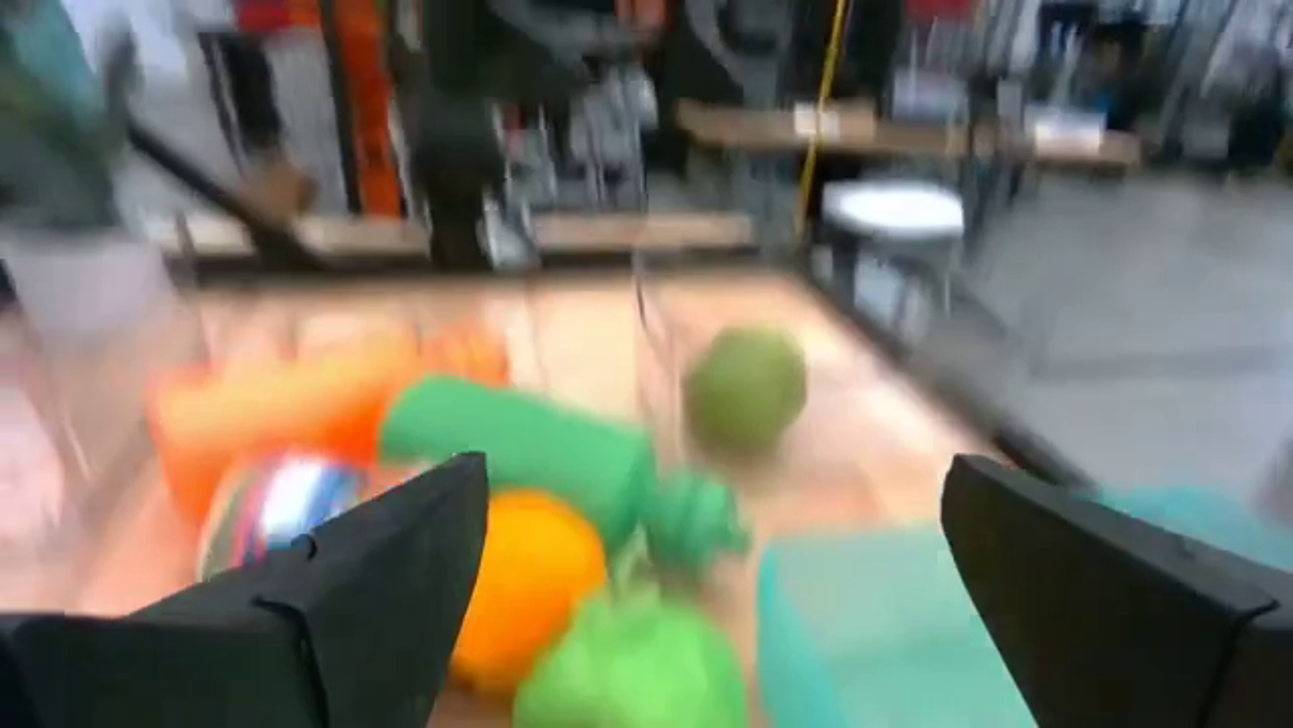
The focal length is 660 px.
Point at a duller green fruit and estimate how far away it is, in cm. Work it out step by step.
Position in the image: (748, 381)
Edges: (744, 328), (744, 451)
Apparent span = 451 - 328 = 123 px
True span ≈ 7.4 cm
Depth = focal length × true span / apparent span = 660 × 7.4 / 123 = 39.7 cm
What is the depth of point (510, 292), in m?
0.627
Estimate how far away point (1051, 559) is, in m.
0.080
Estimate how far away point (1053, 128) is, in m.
2.609
